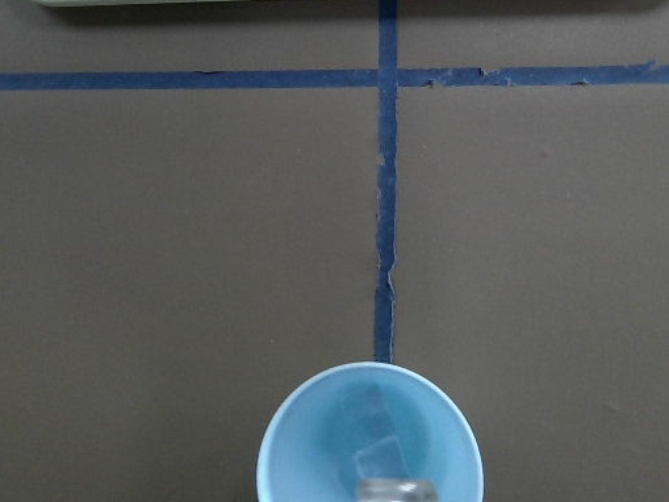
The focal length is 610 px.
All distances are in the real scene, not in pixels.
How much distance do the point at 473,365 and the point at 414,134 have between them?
0.119 m

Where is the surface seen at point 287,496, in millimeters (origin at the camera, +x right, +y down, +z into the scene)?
(-18, 92, 230)

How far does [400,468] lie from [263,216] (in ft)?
0.453

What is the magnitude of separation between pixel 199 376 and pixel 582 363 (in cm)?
18.6

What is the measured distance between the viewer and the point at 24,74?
33.6cm

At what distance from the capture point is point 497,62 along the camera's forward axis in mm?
312

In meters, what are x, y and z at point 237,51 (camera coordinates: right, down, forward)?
(-0.052, -0.107, 0.326)

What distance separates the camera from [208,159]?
1.047 feet

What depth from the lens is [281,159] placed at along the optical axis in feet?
1.035

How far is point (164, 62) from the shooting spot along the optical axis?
1.080ft

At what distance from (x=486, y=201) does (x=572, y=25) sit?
0.104 meters

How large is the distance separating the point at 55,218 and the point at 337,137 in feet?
0.505

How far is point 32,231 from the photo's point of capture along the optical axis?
322mm

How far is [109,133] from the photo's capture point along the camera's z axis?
1.070 feet

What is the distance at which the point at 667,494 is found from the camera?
0.276 m

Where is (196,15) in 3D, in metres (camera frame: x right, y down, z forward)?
(-0.076, -0.129, 0.331)

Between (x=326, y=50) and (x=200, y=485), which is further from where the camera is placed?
(x=326, y=50)

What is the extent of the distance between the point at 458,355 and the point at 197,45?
0.213 metres

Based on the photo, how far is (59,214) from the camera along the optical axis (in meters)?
0.322

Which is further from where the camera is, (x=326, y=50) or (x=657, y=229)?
(x=326, y=50)
